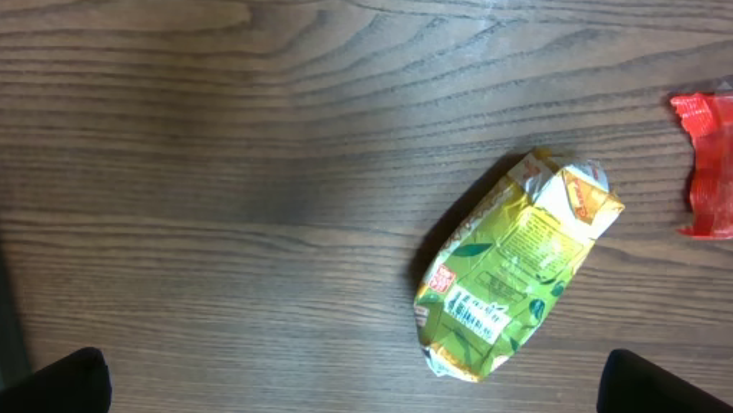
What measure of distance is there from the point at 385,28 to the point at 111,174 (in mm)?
180

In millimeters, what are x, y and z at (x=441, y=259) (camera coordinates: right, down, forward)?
(42, 30, 266)

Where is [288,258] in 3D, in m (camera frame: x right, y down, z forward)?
(-0.049, 0.032, 0.291)

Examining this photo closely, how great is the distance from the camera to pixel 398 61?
0.256 metres

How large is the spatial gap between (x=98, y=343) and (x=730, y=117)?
1.333 feet

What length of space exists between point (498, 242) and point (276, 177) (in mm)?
130

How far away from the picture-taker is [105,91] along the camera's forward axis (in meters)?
0.255

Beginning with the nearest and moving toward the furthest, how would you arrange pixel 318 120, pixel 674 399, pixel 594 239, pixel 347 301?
pixel 674 399 → pixel 594 239 → pixel 318 120 → pixel 347 301

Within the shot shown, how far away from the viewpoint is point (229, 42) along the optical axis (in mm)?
249

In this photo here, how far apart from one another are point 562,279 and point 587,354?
0.354ft

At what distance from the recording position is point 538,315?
25.9 centimetres

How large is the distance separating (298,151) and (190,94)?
2.67 inches

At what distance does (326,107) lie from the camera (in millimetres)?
263

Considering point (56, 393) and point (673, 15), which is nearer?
point (56, 393)

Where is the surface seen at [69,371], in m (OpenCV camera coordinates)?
(-0.054, 0.030, 0.081)

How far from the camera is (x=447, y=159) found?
0.275 meters

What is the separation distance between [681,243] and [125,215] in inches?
13.62

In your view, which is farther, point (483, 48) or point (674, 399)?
point (483, 48)

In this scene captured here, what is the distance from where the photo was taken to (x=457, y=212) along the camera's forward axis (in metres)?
0.286

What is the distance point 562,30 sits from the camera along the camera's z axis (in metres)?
0.254

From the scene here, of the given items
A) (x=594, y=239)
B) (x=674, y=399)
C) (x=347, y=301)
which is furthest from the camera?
(x=347, y=301)

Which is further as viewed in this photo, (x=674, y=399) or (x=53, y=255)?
(x=53, y=255)

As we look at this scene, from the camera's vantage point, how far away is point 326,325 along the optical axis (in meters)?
0.308
